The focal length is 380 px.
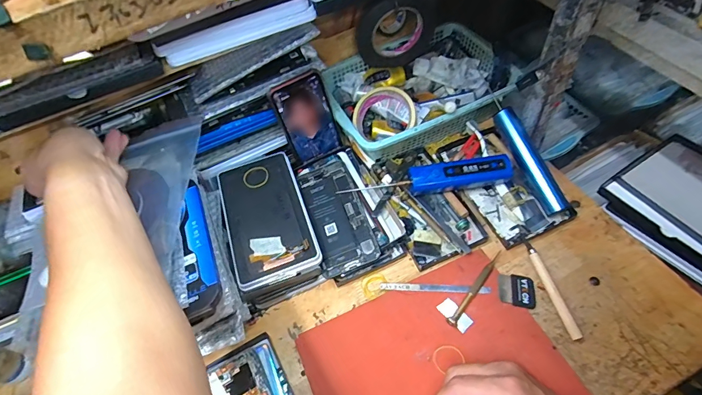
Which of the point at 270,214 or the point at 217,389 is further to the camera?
the point at 270,214

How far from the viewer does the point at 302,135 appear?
1.760 ft

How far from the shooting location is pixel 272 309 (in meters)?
0.476

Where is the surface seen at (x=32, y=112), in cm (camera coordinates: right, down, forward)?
(-33.4, -8.9, 40.2)

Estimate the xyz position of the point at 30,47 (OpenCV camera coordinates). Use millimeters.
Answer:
(-116, -54, 139)

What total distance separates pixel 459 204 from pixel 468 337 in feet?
0.551

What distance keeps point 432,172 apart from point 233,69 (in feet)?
0.909

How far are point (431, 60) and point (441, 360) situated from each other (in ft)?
1.496

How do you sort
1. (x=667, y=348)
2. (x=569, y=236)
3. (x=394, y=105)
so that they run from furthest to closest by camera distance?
1. (x=394, y=105)
2. (x=569, y=236)
3. (x=667, y=348)

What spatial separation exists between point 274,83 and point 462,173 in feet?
0.876

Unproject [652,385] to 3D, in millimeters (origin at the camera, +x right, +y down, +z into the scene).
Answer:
(298, 185, 378)

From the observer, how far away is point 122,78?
16.24 inches

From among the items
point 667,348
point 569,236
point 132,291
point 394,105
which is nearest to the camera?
point 132,291

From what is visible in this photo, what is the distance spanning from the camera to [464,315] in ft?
1.435

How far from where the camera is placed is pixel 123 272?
0.263m

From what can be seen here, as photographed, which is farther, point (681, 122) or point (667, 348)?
point (681, 122)

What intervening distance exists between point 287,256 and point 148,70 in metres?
0.259

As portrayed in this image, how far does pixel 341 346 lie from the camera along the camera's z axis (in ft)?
1.406

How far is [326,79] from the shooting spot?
61.0 cm

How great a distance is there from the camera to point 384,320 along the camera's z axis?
0.442 metres

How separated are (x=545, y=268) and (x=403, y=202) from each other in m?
0.189

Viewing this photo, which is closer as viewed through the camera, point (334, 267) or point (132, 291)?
point (132, 291)

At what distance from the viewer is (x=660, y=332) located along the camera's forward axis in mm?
403
